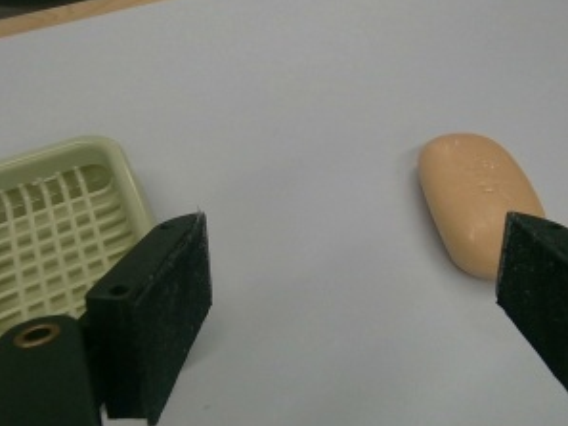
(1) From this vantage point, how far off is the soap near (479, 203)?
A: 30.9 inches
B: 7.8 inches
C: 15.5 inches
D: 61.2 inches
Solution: B: 7.8 inches
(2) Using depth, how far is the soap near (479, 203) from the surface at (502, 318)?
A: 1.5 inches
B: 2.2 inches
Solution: B: 2.2 inches
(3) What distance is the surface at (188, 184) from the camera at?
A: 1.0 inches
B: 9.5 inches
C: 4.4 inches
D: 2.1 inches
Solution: B: 9.5 inches
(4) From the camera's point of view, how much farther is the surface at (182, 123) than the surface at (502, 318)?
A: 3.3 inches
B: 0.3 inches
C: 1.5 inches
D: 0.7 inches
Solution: A: 3.3 inches
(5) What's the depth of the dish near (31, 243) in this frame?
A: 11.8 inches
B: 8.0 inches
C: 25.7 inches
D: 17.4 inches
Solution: B: 8.0 inches
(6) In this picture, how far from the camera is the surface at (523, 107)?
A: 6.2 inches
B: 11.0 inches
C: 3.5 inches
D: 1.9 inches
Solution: B: 11.0 inches
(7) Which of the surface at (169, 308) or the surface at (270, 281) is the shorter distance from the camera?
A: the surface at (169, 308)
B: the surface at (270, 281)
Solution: A: the surface at (169, 308)
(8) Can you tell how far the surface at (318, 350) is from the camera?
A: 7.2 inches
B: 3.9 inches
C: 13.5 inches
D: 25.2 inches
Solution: A: 7.2 inches
